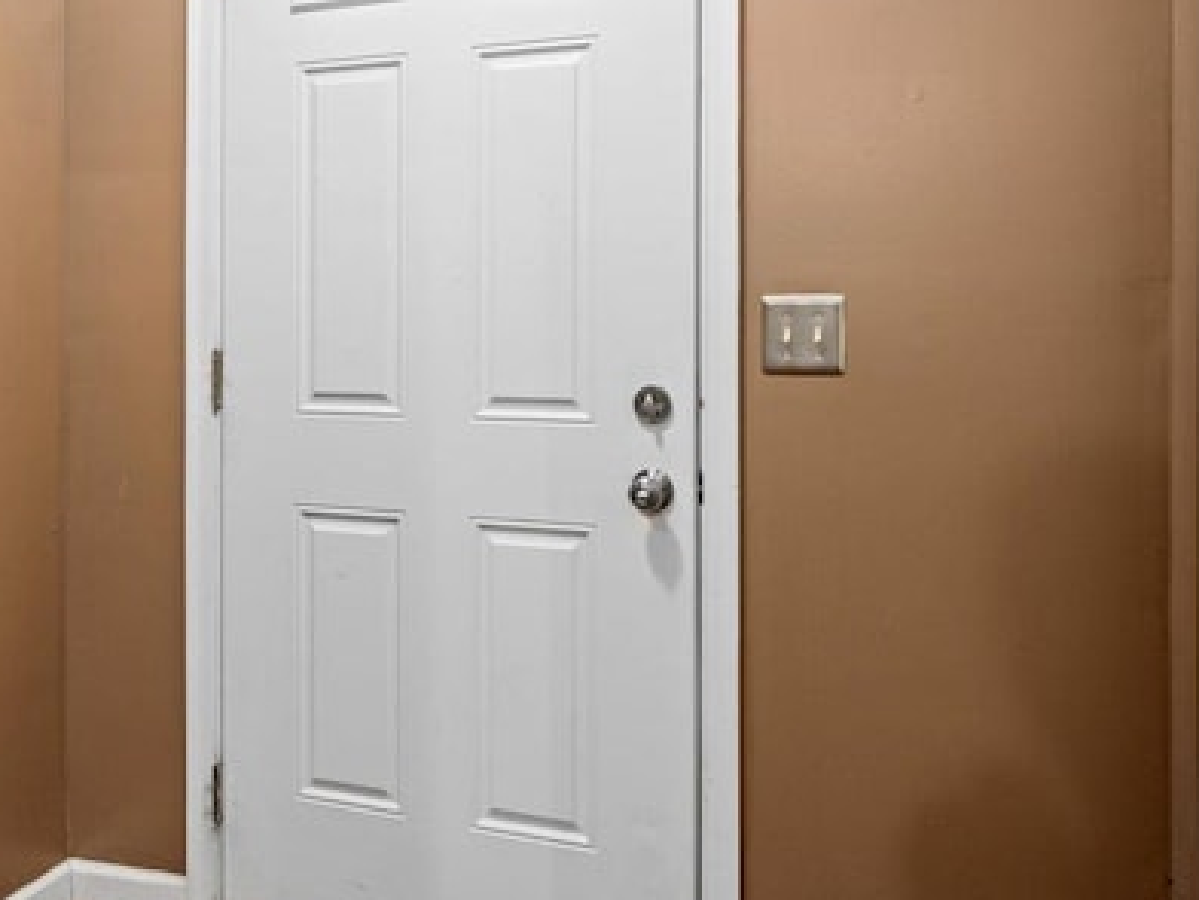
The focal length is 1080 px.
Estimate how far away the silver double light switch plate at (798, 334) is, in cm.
172.3
